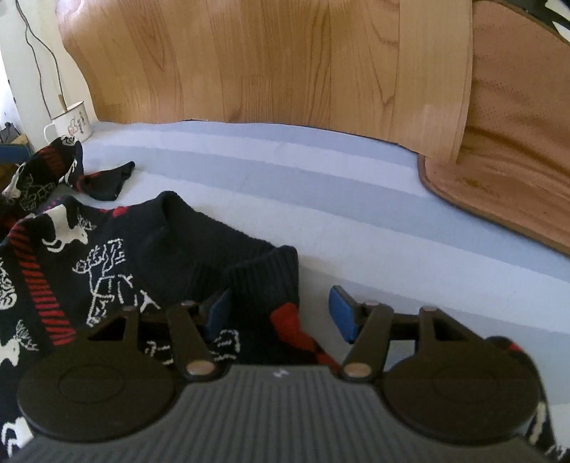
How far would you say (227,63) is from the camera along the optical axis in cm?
34.6

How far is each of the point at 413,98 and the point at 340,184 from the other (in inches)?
5.86

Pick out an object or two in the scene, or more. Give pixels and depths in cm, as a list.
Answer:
- striped sheet [321, 199]: 23.4 cm
- dark knitted sweater [107, 266]: 15.8 cm

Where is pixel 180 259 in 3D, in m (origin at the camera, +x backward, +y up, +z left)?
(-0.155, -0.017, 0.062)

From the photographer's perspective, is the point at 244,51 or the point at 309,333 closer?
the point at 309,333

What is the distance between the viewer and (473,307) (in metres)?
0.140

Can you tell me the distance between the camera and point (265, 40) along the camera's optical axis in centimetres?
30.1

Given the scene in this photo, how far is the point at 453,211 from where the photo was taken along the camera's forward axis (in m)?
0.208

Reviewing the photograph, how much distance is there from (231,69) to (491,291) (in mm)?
425

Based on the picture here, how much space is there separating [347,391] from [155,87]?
558 mm

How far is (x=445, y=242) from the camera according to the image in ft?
0.600

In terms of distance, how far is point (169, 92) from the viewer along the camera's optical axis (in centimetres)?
42.4

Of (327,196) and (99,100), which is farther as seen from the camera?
(99,100)

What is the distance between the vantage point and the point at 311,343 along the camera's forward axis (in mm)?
125

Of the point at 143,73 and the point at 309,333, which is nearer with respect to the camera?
the point at 309,333

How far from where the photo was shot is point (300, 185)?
25.3 centimetres

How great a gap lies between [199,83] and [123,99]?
0.796 feet

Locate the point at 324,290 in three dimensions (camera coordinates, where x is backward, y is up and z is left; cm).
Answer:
(-16.6, -3.7, -2.8)
